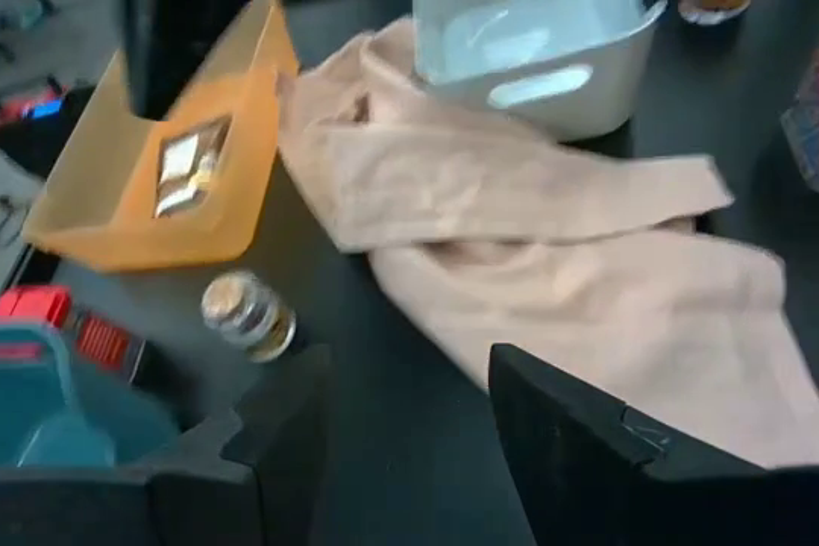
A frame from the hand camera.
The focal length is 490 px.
Q1. Distance and direction, both horizontal and vertical, from the gripper's aim to the small packet located at (191, 158)?
A1. 175 millimetres left / 4 millimetres up

Q2. With 900 millimetres more along my pointing direction, would I still be short of the small packet located at (191, 158)?
A2. No

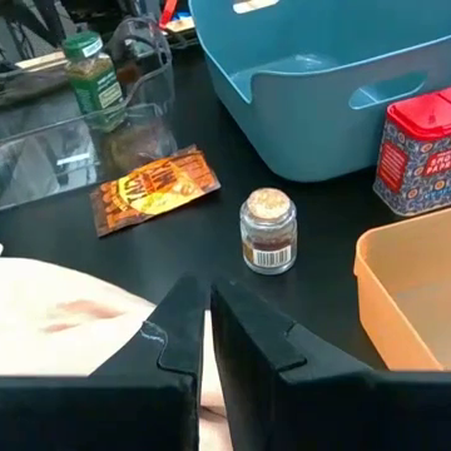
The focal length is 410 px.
Q3. With 400 millimetres more along my pointing direction, would I still be short of the crinkly foil packet located at (155, 188)?
A3. No

